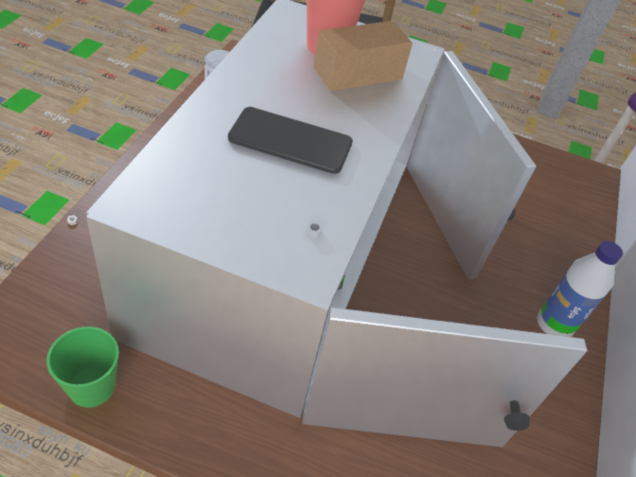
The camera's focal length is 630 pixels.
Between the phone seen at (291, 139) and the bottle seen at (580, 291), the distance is 0.44 metres.
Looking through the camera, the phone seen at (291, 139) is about 0.76 metres away.
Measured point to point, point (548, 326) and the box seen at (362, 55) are 0.47 metres apart.
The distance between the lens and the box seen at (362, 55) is 0.82 metres.
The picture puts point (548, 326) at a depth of 0.92 metres.
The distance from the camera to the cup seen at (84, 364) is 0.79 metres.
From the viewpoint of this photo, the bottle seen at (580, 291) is 0.85 metres away.
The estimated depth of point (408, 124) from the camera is 0.82 metres.
